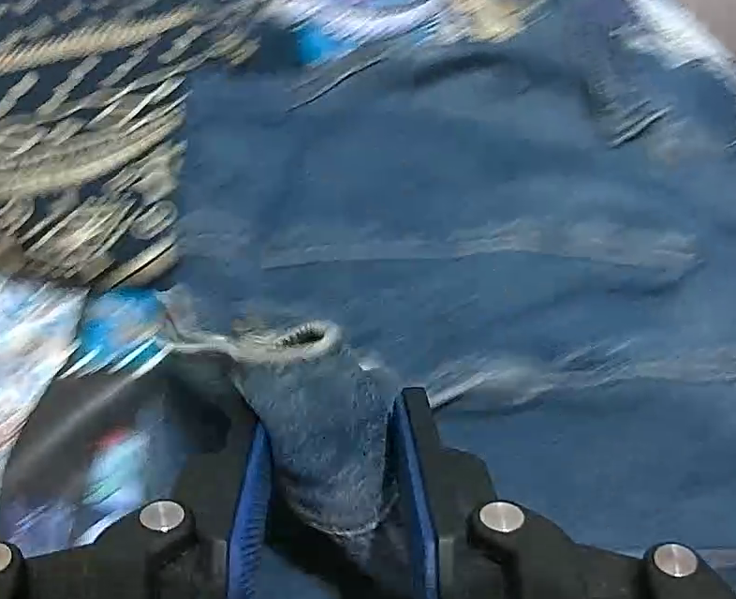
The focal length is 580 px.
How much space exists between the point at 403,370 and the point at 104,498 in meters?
0.12

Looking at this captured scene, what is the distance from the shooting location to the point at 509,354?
18.4 cm

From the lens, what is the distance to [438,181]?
0.24m

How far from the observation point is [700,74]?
1.136 feet

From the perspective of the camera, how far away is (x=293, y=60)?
0.990ft

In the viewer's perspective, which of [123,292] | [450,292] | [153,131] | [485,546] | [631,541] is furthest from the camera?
[153,131]

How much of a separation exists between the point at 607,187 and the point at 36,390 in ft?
0.89

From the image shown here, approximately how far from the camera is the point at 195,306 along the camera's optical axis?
195mm

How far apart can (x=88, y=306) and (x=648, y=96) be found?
32.1 cm

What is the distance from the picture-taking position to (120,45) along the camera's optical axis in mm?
281

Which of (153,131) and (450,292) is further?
(153,131)

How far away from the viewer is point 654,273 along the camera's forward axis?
0.733 feet

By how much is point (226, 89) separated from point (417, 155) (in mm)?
94

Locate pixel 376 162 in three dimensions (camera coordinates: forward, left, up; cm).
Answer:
(24.3, -0.4, 5.9)

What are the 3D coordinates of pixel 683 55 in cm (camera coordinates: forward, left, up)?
(50.1, -33.7, 25.0)

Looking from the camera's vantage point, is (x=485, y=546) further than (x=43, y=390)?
No

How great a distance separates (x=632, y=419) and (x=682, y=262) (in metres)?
0.10

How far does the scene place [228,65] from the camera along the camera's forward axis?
0.27 metres

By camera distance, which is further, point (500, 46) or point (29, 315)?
point (500, 46)

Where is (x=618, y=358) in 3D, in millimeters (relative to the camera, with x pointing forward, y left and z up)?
(185, -87, -21)

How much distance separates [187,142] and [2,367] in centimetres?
12.7

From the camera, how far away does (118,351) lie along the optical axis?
0.731 ft

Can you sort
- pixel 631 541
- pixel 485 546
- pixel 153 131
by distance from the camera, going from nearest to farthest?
1. pixel 485 546
2. pixel 631 541
3. pixel 153 131
